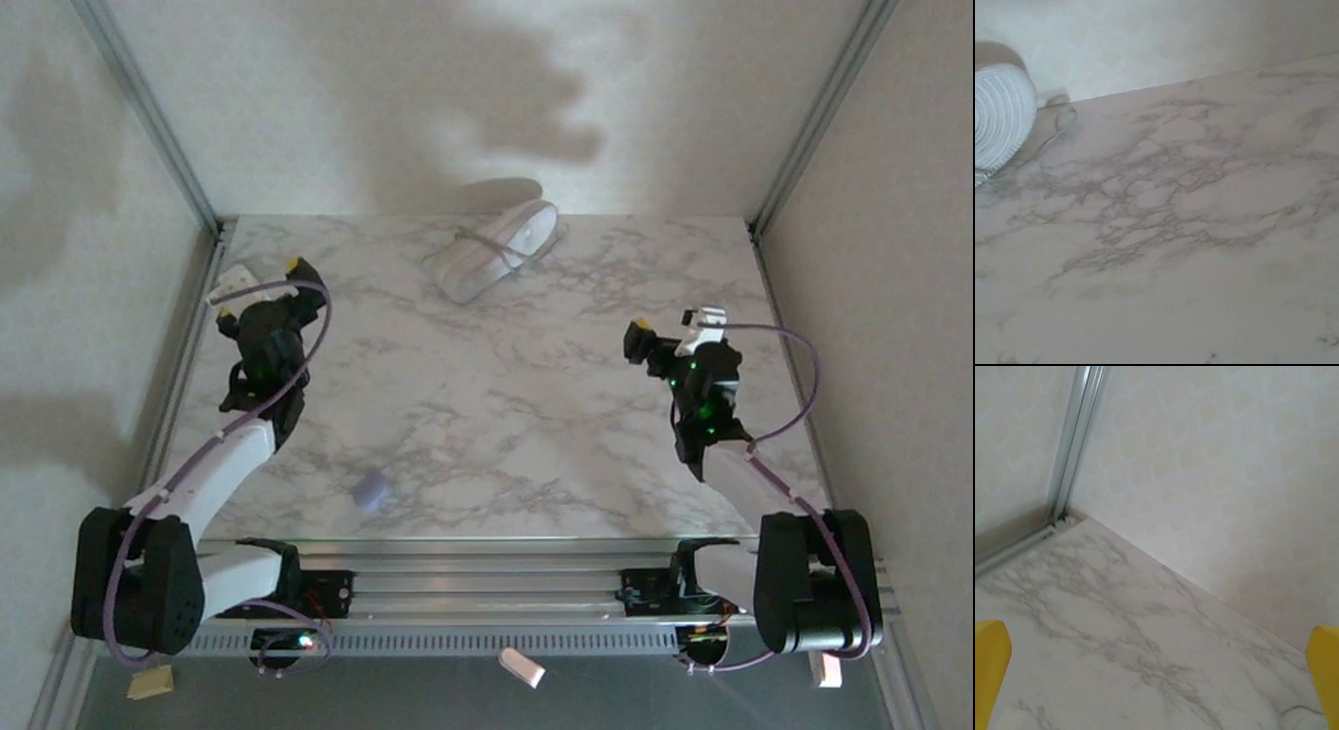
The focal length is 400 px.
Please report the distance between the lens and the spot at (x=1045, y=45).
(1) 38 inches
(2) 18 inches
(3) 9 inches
2
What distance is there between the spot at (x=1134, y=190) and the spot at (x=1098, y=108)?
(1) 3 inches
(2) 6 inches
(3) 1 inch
2
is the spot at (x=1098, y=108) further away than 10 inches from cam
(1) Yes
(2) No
1
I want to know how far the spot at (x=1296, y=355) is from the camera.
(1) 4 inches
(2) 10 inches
2
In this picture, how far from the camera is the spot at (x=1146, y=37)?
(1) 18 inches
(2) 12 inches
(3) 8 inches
1
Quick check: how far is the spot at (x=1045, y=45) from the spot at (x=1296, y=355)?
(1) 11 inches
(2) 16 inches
2
